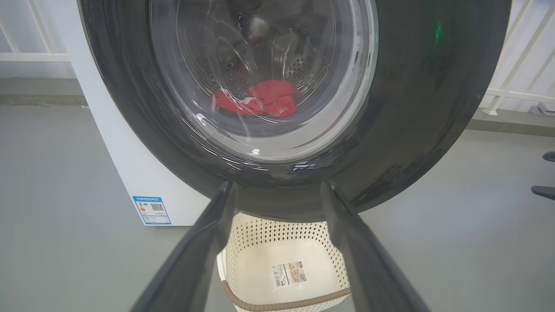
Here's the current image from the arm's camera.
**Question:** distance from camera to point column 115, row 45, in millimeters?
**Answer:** 307

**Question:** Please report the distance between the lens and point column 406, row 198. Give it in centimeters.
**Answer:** 78.4

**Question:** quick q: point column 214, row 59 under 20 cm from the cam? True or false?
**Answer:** False.

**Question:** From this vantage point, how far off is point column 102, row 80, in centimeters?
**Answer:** 35.5

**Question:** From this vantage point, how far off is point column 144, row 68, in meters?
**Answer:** 0.334

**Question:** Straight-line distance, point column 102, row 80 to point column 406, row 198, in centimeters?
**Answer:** 92.9

